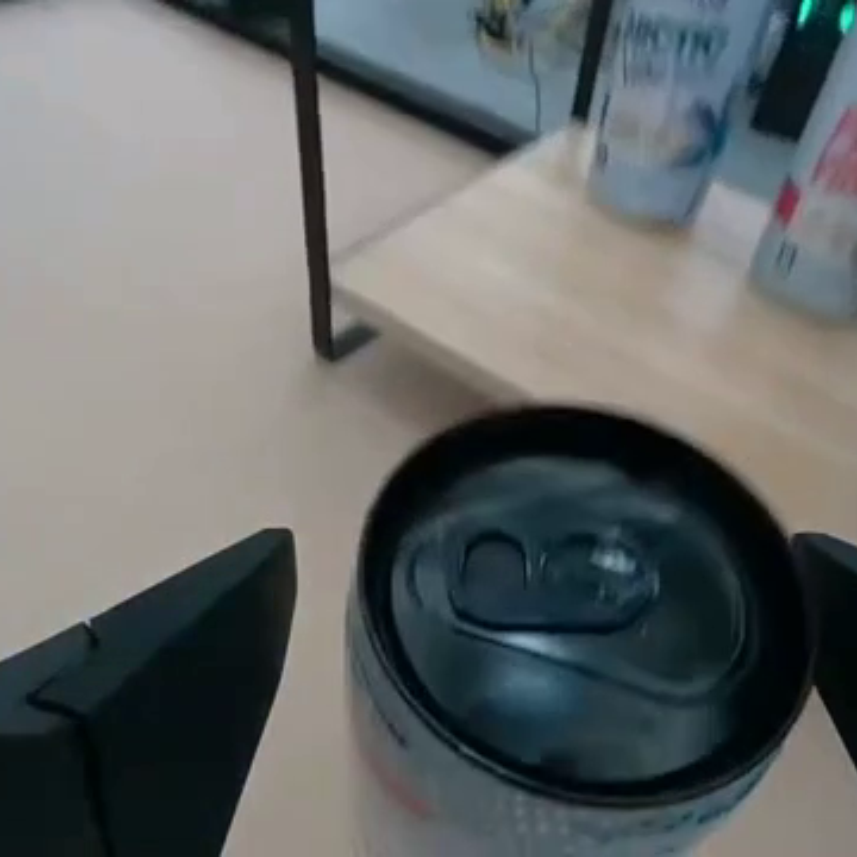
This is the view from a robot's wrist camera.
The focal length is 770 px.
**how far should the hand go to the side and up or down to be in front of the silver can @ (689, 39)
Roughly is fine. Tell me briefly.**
It needs 72 mm right and 93 mm up.

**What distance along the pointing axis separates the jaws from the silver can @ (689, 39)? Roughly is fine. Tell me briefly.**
226 mm forward.

